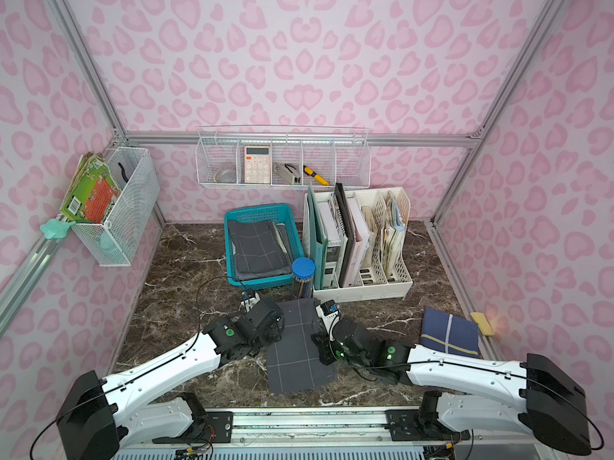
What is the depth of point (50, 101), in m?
0.695
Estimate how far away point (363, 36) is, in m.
0.777
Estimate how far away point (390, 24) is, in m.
0.755
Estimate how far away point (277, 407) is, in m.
0.784
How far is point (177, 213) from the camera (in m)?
1.248
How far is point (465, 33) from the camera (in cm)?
76.8
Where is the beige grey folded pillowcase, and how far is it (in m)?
(281, 230), 1.156 m
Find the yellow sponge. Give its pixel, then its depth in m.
(480, 318), 0.979 m
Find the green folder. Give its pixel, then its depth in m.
(320, 244), 0.750 m
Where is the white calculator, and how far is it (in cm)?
(257, 160), 96.4 cm
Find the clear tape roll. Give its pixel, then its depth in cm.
(228, 176), 99.8 cm
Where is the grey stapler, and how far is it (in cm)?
(283, 171), 103.7 cm
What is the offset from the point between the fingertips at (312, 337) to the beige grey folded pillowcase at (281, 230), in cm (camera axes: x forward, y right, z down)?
35.6, -8.9, -31.8
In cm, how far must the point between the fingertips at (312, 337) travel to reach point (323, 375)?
12.3
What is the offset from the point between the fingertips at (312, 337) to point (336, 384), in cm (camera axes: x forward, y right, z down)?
1.8, 7.2, 14.0
